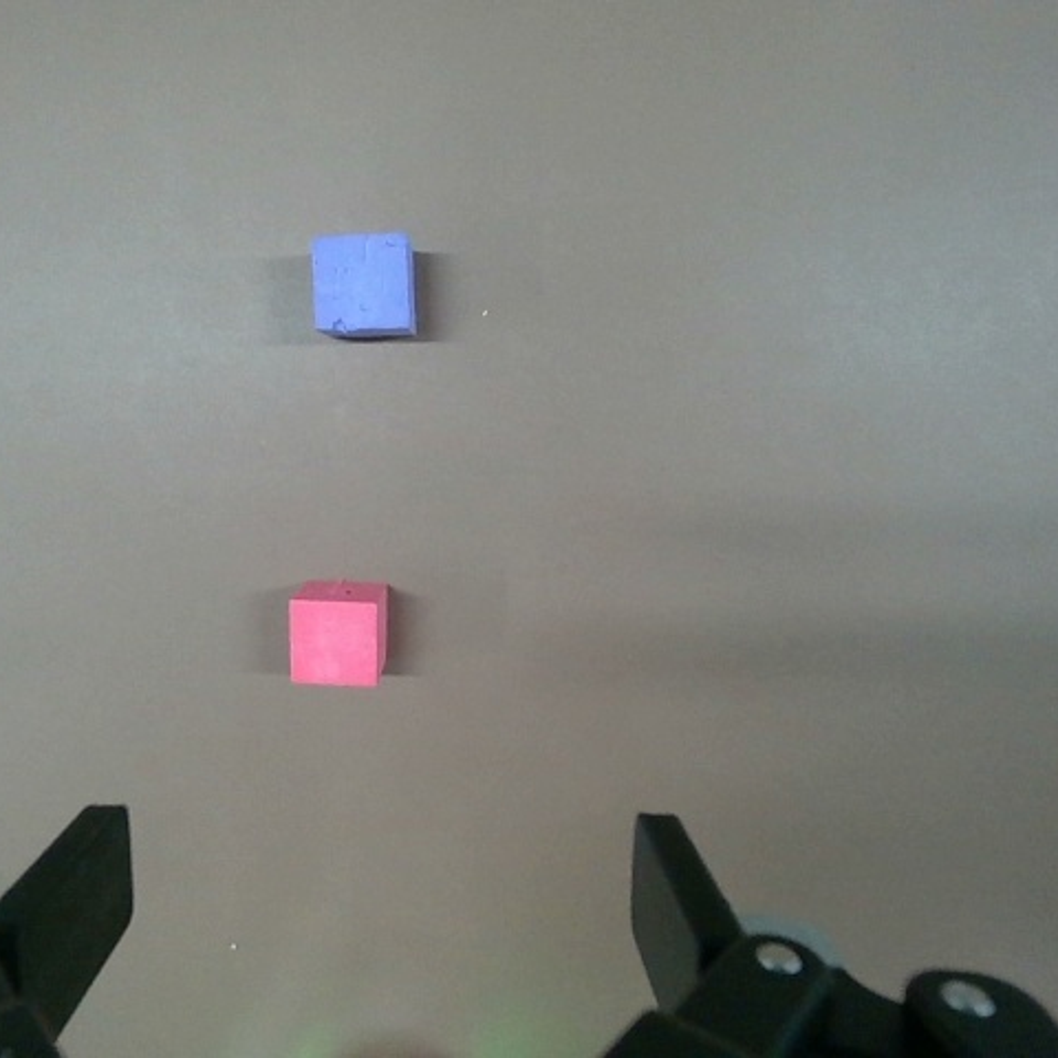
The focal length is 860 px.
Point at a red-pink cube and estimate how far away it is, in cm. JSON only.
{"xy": [336, 635], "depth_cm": 58.1}
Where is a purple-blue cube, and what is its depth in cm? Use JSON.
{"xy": [362, 289], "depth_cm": 54.6}
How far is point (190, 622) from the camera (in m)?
0.643
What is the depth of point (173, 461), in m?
0.626
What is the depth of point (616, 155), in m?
0.578
